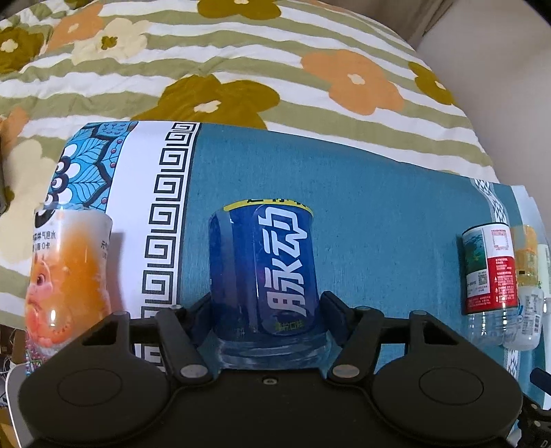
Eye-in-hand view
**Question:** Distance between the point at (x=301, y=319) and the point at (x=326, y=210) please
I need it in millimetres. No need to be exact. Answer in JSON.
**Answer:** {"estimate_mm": 113}

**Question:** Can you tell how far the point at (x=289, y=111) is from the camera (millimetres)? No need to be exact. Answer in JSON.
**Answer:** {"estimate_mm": 462}

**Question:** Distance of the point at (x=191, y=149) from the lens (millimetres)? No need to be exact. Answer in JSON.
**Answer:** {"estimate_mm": 193}

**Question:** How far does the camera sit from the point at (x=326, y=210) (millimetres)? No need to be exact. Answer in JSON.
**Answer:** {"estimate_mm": 204}

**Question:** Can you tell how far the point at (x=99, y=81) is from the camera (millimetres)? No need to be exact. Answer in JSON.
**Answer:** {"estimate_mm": 395}

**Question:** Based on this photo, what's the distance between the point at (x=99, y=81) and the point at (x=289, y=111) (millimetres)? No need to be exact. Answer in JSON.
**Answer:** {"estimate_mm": 434}

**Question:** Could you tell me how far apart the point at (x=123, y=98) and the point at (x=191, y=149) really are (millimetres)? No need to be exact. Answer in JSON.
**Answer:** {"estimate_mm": 374}

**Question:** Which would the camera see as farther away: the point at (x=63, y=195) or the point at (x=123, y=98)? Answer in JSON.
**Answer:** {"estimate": "point at (x=123, y=98)"}

